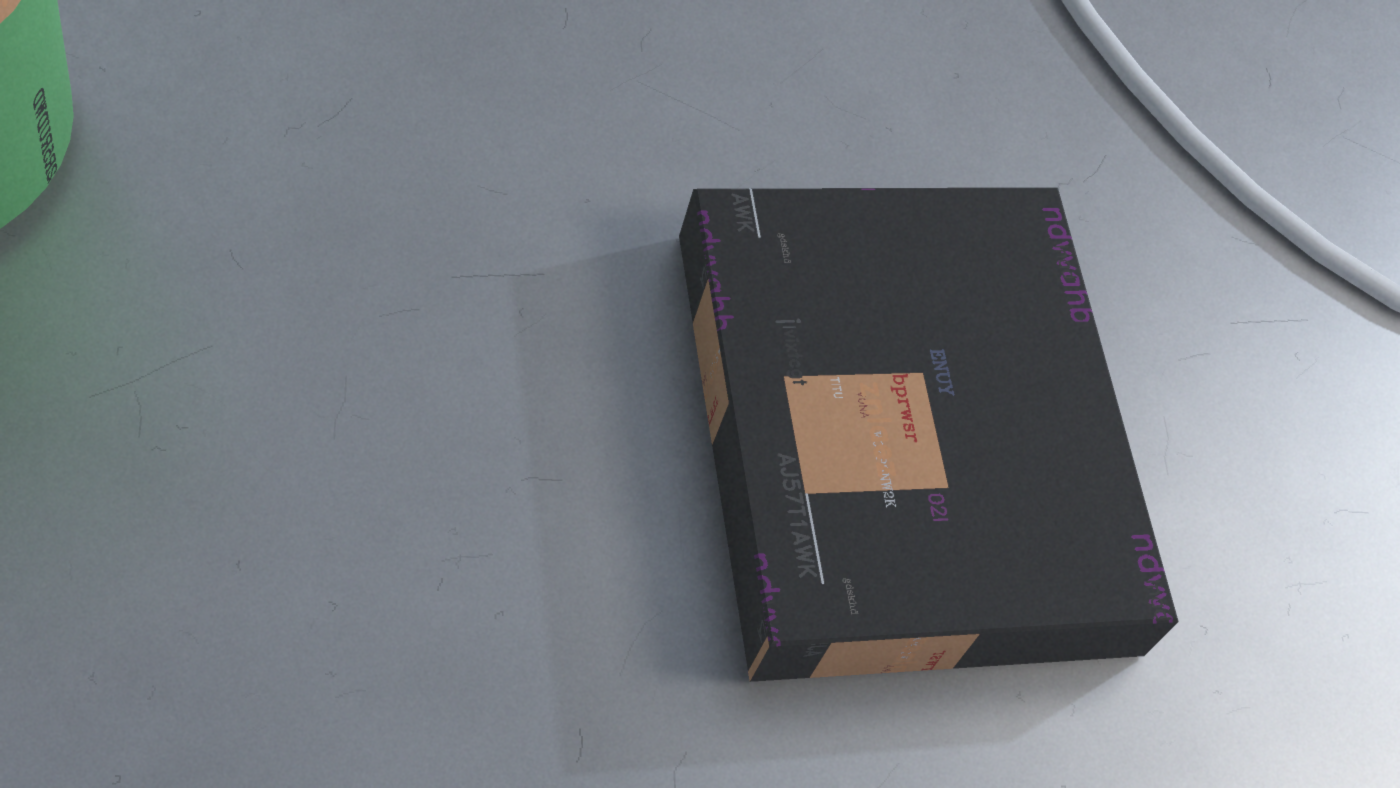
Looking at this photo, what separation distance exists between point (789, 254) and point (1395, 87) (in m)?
0.213

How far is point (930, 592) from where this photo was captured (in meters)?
0.417

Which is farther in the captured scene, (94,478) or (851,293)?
(851,293)

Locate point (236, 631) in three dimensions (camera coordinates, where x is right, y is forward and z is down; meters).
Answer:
(-0.099, 0.406, 0.051)

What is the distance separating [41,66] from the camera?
1.369ft

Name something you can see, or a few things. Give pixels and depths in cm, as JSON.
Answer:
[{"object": "box", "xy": [915, 433], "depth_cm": 43.7}]

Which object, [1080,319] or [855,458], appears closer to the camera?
[855,458]

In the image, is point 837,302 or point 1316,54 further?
point 1316,54

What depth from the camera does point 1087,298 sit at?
1.528 ft

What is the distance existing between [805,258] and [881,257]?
0.75 inches

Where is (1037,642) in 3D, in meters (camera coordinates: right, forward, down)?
(0.075, 0.425, 0.056)

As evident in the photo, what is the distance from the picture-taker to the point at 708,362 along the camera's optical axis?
0.451 metres

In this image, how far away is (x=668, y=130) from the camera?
1.627ft

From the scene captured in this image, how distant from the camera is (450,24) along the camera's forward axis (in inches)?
19.69

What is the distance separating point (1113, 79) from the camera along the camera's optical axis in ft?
1.753

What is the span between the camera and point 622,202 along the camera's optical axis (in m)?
0.482

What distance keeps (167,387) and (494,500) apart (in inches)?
3.09

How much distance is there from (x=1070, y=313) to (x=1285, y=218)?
0.290ft
